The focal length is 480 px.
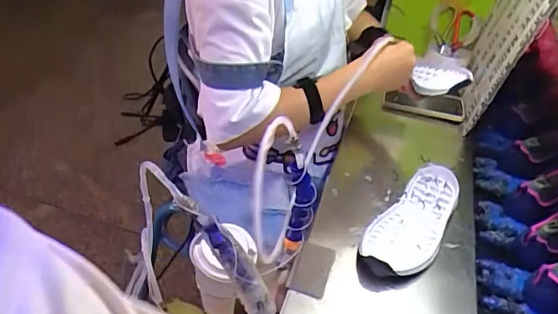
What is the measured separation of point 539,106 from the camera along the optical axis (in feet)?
4.033

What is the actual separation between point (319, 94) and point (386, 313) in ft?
1.056

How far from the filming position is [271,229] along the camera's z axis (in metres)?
0.921

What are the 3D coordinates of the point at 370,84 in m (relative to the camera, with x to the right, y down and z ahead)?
(0.137, -0.108, 0.724)

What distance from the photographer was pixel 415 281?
2.198ft

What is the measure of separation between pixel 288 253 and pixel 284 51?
0.299 meters

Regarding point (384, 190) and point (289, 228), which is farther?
point (384, 190)

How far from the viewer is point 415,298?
65.1cm

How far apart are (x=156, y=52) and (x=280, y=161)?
1.280 ft

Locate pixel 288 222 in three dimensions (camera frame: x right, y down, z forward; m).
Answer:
(0.013, 0.091, 0.671)

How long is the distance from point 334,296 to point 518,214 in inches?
16.65

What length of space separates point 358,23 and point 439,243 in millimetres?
508

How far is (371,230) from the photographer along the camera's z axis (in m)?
0.728

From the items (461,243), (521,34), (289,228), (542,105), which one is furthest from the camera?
(542,105)

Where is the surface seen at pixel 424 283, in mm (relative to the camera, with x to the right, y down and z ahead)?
(202, 175, 672)

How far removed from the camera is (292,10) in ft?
2.365

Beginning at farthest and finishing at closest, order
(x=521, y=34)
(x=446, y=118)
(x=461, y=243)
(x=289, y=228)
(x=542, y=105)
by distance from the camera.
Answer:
(x=542, y=105)
(x=446, y=118)
(x=521, y=34)
(x=461, y=243)
(x=289, y=228)

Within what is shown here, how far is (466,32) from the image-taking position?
1210 millimetres

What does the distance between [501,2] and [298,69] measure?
0.612m

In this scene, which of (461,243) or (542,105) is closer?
(461,243)

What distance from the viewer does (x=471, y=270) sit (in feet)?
2.323

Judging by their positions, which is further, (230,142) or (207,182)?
(207,182)

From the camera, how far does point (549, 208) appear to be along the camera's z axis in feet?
2.746
